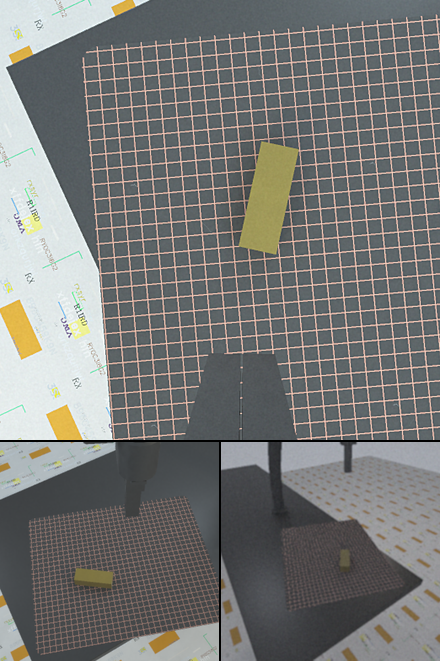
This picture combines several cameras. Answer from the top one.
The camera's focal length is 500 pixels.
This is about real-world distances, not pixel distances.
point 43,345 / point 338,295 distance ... 116.2 cm
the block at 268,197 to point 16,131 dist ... 119.8 cm
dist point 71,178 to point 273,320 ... 22.5 cm
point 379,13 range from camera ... 45.7 cm
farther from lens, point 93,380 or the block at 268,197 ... Point 93,380
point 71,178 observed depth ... 47.0 cm
